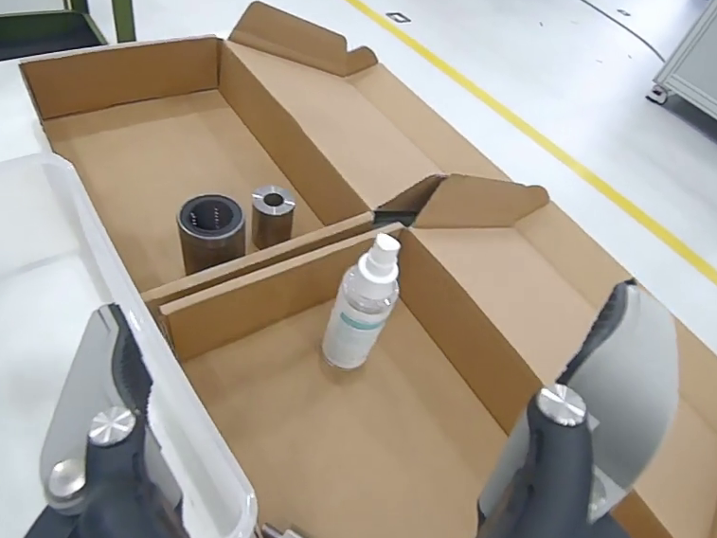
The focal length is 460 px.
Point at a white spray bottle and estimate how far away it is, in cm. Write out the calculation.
Location: (364, 308)
Edges: (338, 291), (390, 313)
Size in the image = sqrt((390 - 338)^2 + (313 - 291)^2) = 56 px
Real size: about 3.9 cm
Depth = focal length * real size / size in the image = 460 * 3.9 / 56 = 32.0 cm
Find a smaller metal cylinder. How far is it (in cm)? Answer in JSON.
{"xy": [272, 212], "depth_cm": 39.9}
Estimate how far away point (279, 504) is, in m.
0.305
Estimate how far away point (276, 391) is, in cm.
35.4
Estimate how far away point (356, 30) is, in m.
2.177
